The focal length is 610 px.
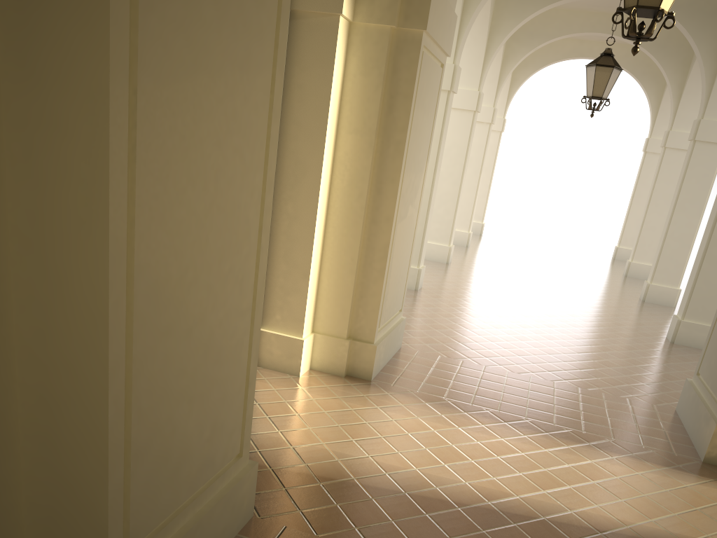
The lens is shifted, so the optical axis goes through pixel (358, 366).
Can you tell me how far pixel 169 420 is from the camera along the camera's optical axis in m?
2.94

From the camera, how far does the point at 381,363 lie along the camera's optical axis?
733 cm

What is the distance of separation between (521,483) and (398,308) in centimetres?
321

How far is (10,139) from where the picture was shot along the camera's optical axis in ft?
7.32

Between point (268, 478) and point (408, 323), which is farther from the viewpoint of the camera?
point (408, 323)

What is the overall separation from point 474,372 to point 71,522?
5.79 meters

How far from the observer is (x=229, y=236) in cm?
309

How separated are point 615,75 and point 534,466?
598 centimetres

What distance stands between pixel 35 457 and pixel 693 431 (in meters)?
6.45

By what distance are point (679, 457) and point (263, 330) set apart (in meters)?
4.52

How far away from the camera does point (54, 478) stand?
2.66 m

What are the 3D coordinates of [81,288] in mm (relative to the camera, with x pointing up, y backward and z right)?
(296, -2330, -1052)

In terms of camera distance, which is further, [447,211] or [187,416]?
[447,211]

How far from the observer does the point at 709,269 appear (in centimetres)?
1032

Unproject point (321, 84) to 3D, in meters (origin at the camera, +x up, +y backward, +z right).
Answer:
(2.69, -5.84, -0.35)

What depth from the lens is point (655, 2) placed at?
3.86 m

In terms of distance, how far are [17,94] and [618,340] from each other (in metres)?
10.0

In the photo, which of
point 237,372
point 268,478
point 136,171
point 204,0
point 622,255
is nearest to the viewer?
point 136,171

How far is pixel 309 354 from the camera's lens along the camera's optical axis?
6.91 metres

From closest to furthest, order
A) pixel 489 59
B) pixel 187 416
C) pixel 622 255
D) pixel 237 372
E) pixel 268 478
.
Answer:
pixel 187 416
pixel 237 372
pixel 268 478
pixel 489 59
pixel 622 255

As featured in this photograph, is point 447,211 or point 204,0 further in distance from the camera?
point 447,211

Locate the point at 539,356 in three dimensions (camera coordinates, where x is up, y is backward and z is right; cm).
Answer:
(15, -886, 262)

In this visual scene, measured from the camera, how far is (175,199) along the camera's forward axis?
2.57 metres
